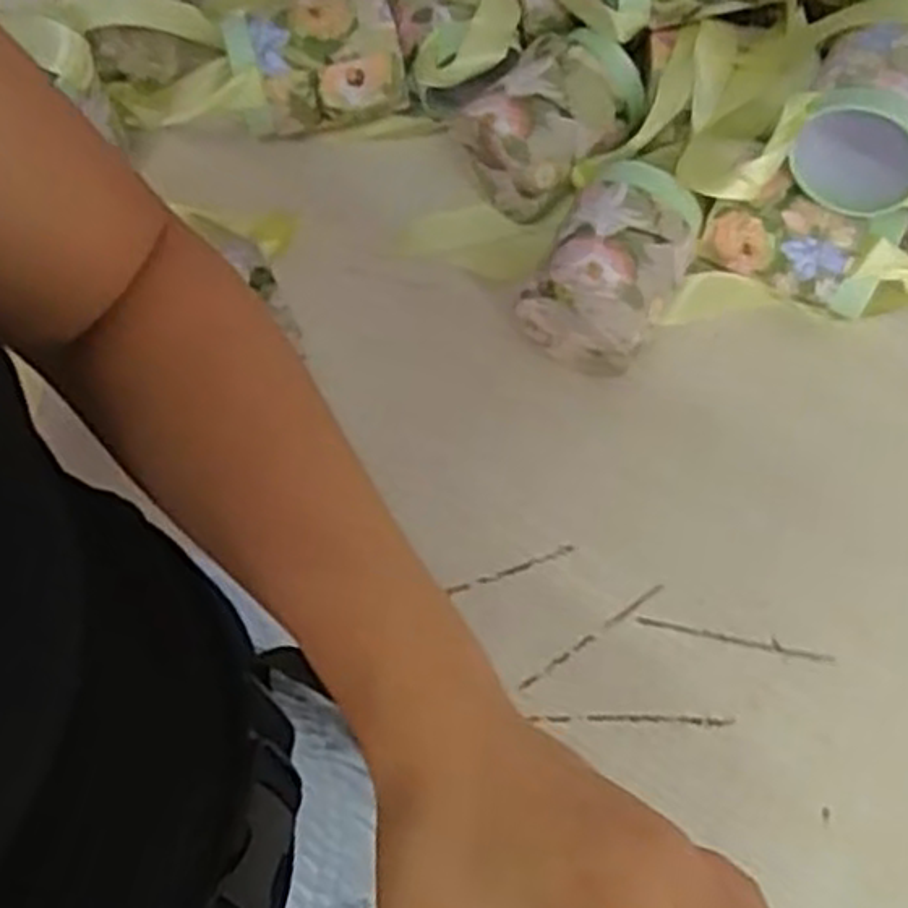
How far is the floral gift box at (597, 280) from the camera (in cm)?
60.6
